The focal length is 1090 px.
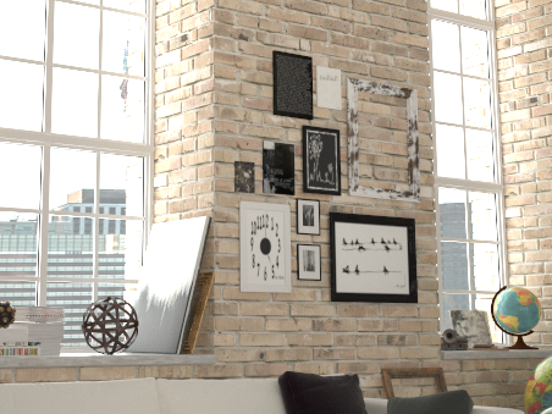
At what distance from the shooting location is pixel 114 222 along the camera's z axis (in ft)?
21.4

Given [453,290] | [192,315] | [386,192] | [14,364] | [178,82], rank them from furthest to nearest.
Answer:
[453,290] > [386,192] > [178,82] > [192,315] > [14,364]

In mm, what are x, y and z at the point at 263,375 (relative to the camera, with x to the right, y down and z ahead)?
(-79, 943, 6241)

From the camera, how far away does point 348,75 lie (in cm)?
687

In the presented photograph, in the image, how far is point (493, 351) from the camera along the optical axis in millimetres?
7376

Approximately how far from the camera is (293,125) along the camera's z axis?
6.55 meters

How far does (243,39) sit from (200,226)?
1.15 m

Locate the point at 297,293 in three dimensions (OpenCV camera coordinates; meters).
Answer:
(0.12, 0.50, 6.44)

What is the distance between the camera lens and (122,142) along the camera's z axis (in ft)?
21.6

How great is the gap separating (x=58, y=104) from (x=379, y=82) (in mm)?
2071

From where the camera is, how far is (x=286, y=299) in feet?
21.0

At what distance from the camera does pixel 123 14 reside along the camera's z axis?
22.0 feet

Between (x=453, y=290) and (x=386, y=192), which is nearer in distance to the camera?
(x=386, y=192)

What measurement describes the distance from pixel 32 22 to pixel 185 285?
1799 millimetres

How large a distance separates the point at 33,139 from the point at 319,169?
1.72m

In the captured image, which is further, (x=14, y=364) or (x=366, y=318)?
(x=366, y=318)

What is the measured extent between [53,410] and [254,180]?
2.58 m

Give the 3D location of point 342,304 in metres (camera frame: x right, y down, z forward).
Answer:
(0.39, 0.58, 6.65)

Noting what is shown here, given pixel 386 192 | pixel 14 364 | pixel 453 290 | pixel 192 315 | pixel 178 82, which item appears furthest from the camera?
pixel 453 290

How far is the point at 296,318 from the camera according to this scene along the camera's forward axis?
21.1ft

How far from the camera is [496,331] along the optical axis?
8485 mm

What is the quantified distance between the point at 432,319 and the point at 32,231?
2.62m

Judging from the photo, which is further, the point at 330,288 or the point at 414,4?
the point at 414,4
